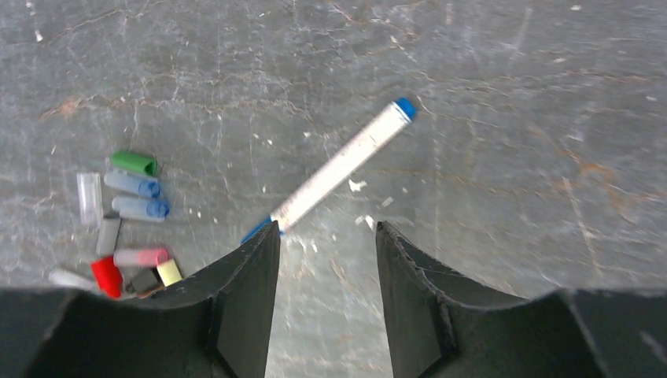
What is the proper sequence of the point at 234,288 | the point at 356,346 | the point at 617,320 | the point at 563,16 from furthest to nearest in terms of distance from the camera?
1. the point at 356,346
2. the point at 563,16
3. the point at 234,288
4. the point at 617,320

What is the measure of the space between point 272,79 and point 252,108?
0.077 feet

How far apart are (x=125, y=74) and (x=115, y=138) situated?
0.05 metres

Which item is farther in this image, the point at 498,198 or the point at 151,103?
the point at 151,103

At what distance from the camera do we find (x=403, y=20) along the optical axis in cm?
20.1

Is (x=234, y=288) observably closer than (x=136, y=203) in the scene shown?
Yes

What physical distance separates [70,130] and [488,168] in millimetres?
305

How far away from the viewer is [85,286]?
276mm

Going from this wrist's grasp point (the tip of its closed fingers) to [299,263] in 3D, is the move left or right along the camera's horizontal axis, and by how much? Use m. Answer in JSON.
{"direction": "left", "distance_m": 0.021}

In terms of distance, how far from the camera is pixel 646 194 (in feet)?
0.61

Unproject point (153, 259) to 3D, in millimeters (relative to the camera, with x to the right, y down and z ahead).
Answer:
(-132, 51, 250)

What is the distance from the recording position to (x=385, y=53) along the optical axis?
0.675 ft

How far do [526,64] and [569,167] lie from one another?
2.50 inches

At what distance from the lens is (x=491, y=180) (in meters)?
0.20

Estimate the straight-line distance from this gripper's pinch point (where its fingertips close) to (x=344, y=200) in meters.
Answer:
0.08

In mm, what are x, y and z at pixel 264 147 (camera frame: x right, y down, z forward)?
(-45, -29, 231)

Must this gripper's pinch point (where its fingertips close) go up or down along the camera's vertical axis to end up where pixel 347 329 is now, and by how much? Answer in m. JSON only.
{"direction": "down", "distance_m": 0.080}

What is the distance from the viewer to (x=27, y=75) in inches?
10.42

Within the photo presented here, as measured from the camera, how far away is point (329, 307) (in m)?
0.24

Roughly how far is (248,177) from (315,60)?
0.09m

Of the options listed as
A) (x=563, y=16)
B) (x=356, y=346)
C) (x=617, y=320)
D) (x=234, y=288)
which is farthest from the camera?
(x=356, y=346)

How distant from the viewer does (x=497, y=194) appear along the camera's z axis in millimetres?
203

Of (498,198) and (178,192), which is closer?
(498,198)

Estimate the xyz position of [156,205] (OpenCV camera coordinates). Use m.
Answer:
(-0.127, 0.011, 0.245)

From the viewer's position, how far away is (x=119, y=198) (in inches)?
9.98

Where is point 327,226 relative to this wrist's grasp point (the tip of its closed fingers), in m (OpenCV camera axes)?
(-0.001, 0.008, 0.079)

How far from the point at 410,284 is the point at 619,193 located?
178 mm
